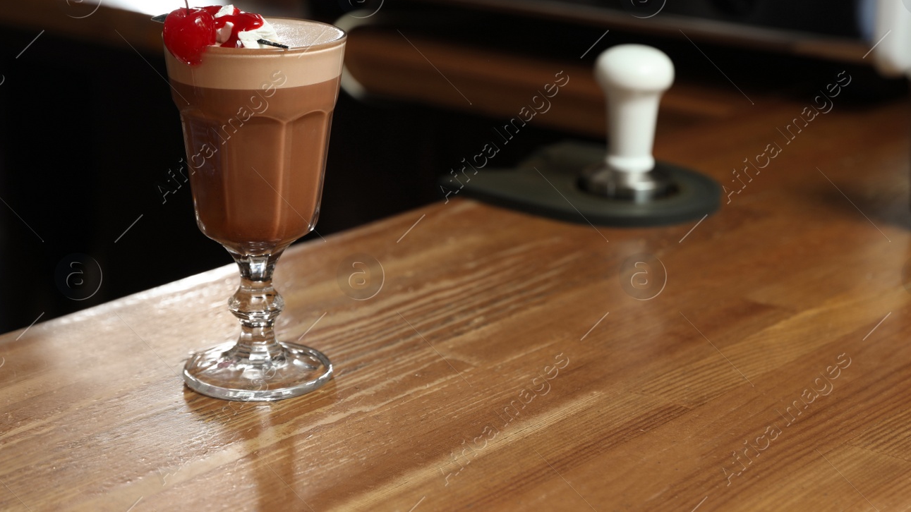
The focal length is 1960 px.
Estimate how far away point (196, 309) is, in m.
0.885
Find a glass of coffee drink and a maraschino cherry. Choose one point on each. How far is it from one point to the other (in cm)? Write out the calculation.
Glass of coffee drink: pixel (257, 187), depth ≈ 80.7 cm
Maraschino cherry: pixel (200, 27), depth ≈ 78.6 cm
Difference in the image plane ≈ 6.8 cm
Depth difference = 80.7 - 78.6 = 2.1 cm
Distance = sqrt(difference in the image plane^2 + depth difference^2) = sqrt(6.8^2 + 2.1^2) = 7.1 cm
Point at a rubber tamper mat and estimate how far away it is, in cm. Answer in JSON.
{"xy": [578, 204], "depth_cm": 102.2}
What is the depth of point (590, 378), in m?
0.830
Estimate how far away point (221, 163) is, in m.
0.807
